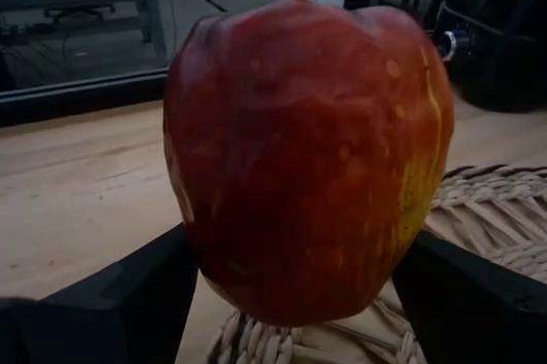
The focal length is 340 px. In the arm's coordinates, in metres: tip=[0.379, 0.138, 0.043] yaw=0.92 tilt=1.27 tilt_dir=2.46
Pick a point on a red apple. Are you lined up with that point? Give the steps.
Red apple: pixel (307, 155)
Where the gripper would land if lowered vertically: (297, 238)
Offset right in the picture ~ -0.006 m, ignoring height (the point only appears right of the landing spot because of the viewpoint)
Offset up in the picture ~ -0.025 m, ignoring height (the point only appears above the landing spot because of the viewpoint)
Picture right, in the arm's axes = (cos(yaw), sin(yaw)) = (cos(0.92), sin(0.92)) = (0.606, 0.796)
Picture up, in the arm's axes = (-sin(yaw), cos(yaw)) = (-0.796, 0.606)
Move = offset right * picture right + offset up * picture up = -0.006 * (0.606, 0.796) + (-0.025) * (-0.796, 0.606) = (0.016, -0.020) m
New position = tip + move = (0.379, 0.138) + (0.016, -0.020) = (0.395, 0.118) m
Length of the move = sqrt(0.016**2 + (-0.020)**2) = 0.026 m
Lined up (within 0.02 m)? 0.026 >= 0.02, so no
